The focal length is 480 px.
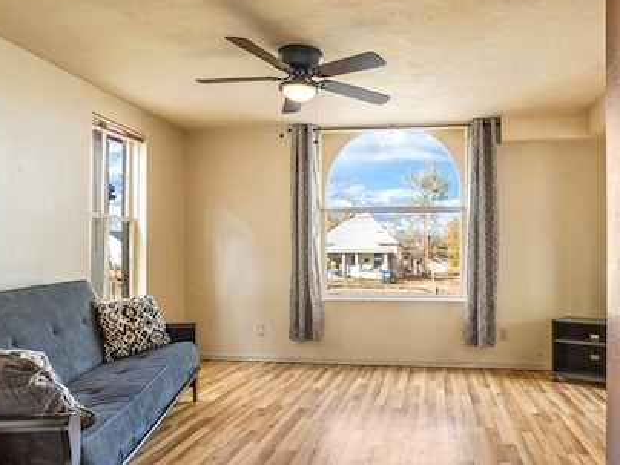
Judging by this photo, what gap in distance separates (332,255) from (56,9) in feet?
10.8

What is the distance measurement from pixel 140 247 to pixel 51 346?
1.86 metres

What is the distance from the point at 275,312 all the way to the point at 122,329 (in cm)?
193

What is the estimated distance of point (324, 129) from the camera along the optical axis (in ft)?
17.2

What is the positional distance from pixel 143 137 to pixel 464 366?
3895mm

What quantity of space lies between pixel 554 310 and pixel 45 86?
4.78m

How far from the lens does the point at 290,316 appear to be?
5.13m

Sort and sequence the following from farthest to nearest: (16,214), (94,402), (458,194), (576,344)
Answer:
(458,194), (576,344), (16,214), (94,402)

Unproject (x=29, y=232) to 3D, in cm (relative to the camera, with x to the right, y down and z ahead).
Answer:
(-186, 1, 350)

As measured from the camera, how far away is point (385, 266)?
16.8ft

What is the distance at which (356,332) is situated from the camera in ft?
16.6

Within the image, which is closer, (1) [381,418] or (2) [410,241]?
(1) [381,418]

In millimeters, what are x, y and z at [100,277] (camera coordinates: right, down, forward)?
(-1768, 393, 4368)

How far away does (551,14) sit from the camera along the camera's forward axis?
2.59m

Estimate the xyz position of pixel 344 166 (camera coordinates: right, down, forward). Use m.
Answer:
(0.40, -0.72, 5.29)

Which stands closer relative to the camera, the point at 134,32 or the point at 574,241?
the point at 134,32

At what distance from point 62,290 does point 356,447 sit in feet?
7.34

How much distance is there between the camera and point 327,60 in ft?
11.1

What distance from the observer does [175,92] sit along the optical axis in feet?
14.1

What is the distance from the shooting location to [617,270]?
2.10m

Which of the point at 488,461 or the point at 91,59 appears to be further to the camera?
the point at 91,59

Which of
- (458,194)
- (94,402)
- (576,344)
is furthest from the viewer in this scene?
(458,194)

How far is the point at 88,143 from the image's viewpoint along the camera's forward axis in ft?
13.5
